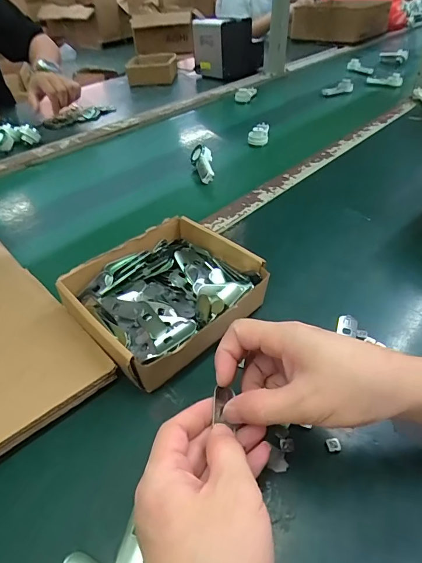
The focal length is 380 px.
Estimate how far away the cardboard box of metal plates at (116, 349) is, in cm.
38.6
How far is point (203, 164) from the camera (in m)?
0.649
